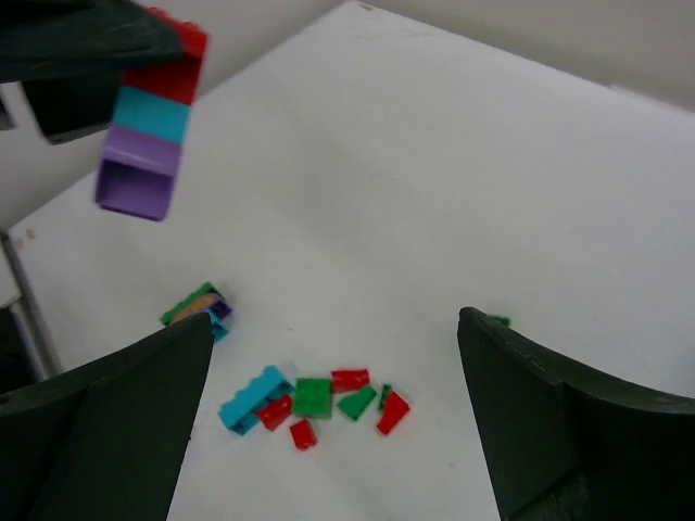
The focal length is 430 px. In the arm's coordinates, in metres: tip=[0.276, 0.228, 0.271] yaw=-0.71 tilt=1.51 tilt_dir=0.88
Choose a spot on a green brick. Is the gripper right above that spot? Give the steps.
Green brick: at (312, 395)
Where the gripper would land: (406, 466)
Gap right in the image ≈ -0.076 m
Gap up in the image ≈ 0.058 m
Image right, in the arm's axes = (cos(yaw), sin(yaw)) = (cos(-0.71), sin(-0.71)) = (0.758, -0.652)
Image up, in the arm's axes = (-sin(yaw), cos(yaw)) = (0.652, 0.758)
Move = gap right · image right + gap up · image up = -0.076 · (0.758, -0.652) + 0.058 · (0.652, 0.758) = (-0.020, 0.094) m
New position = tip + move = (0.276, 0.228) + (-0.020, 0.094) = (0.256, 0.322) m
Distance to move = √((-0.020)² + 0.094²) = 0.096 m
Lined up (within 0.02 m)? 0.096 ≥ 0.02, so no
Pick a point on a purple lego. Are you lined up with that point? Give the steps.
Purple lego: at (138, 170)
Where the gripper would land: (406, 466)
Gap right in the image ≈ -0.091 m
Gap up in the image ≈ 0.080 m
Image right, in the arm's axes = (cos(yaw), sin(yaw)) = (cos(-0.71), sin(-0.71)) = (0.758, -0.652)
Image up, in the arm's axes = (-sin(yaw), cos(yaw)) = (0.652, 0.758)
Move = gap right · image right + gap up · image up = -0.091 · (0.758, -0.652) + 0.080 · (0.652, 0.758) = (-0.017, 0.120) m
New position = tip + move = (0.276, 0.228) + (-0.017, 0.120) = (0.259, 0.348) m
Distance to move = √((-0.017)² + 0.120²) = 0.121 m
Lined up (within 0.02 m)? 0.121 ≥ 0.02, so no
